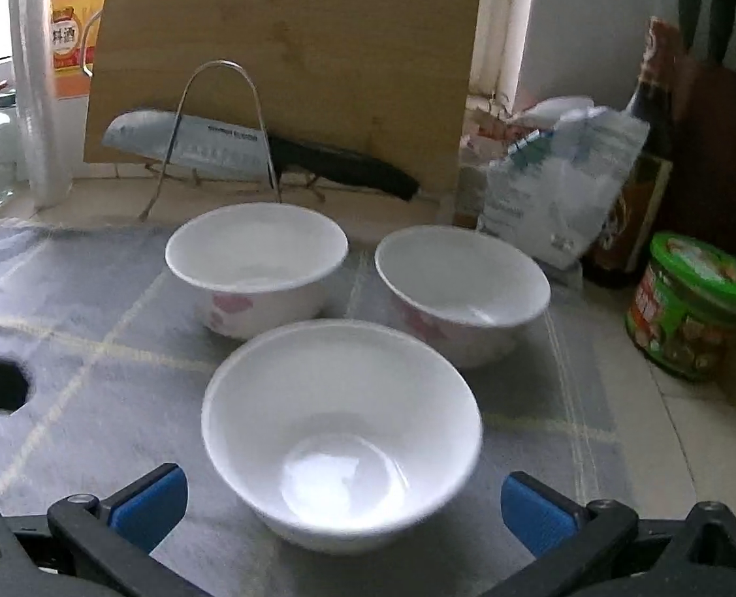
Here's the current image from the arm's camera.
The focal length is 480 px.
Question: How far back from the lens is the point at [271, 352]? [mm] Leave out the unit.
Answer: 216

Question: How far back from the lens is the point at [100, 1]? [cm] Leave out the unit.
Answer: 41.2

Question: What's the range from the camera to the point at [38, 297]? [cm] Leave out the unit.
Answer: 31.9

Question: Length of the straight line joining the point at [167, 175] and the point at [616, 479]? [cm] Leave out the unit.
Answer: 51.8

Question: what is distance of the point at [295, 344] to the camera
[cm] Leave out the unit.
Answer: 22.1

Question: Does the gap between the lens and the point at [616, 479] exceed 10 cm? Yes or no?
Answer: yes

